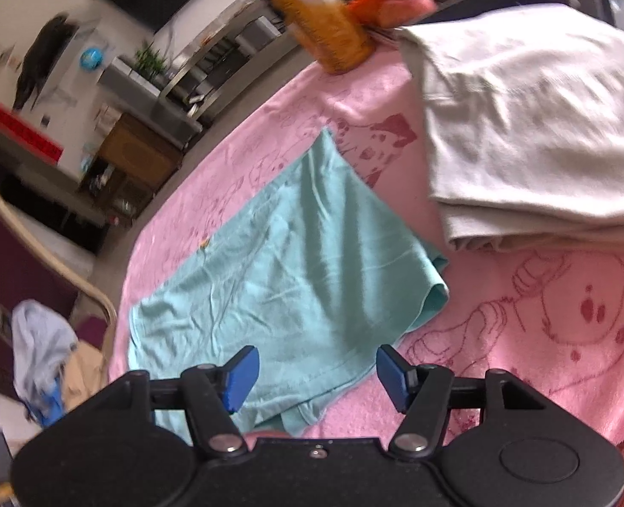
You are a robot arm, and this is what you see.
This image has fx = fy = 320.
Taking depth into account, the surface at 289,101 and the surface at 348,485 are 0.52 meters apart.
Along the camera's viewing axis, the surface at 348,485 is 0.04 meters out.
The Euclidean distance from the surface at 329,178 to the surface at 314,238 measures 0.06 meters.
